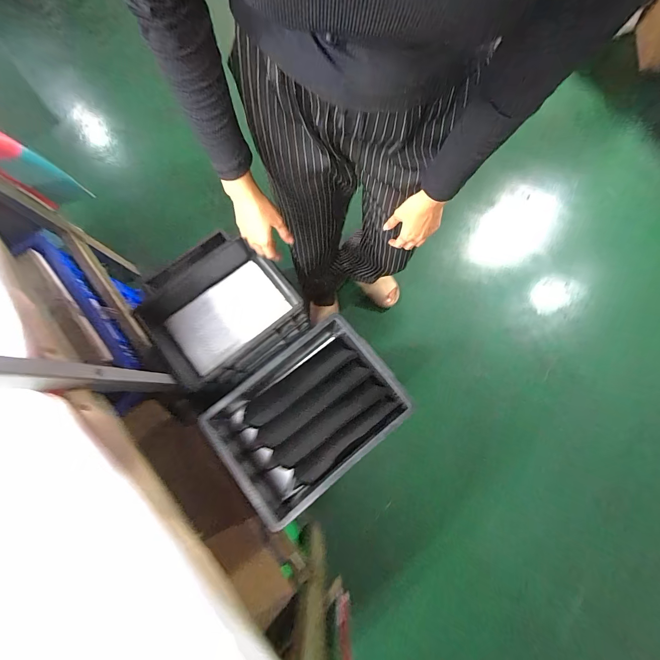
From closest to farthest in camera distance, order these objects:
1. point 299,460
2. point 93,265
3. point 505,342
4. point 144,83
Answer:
point 299,460, point 93,265, point 505,342, point 144,83

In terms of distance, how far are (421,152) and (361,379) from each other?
0.417 metres

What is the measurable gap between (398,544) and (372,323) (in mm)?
740

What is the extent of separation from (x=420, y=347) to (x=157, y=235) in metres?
1.336

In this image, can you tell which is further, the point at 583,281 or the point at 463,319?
the point at 583,281

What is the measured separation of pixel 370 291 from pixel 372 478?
665 millimetres

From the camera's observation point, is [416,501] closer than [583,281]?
Yes

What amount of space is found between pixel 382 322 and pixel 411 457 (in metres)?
0.497

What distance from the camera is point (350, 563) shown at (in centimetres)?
100.1

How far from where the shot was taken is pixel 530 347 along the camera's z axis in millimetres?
1192

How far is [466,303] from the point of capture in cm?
126.2

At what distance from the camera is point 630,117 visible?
61.11 inches

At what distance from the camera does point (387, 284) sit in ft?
3.847

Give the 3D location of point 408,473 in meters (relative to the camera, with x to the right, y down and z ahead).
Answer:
(0.274, 0.502, 1.122)

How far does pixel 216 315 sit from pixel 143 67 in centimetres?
122.5

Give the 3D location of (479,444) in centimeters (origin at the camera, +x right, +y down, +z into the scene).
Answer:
(53.4, 41.0, 114.9)

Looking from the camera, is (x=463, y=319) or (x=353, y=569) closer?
(x=353, y=569)

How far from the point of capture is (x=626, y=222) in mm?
1604

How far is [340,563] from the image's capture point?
1.001 meters

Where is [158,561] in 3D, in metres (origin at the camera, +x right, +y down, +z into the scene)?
(-0.556, 0.749, 1.040)

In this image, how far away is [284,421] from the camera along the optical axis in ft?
2.099

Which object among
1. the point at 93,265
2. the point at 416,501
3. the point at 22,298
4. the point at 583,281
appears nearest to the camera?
the point at 22,298

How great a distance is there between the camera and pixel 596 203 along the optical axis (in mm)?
1665
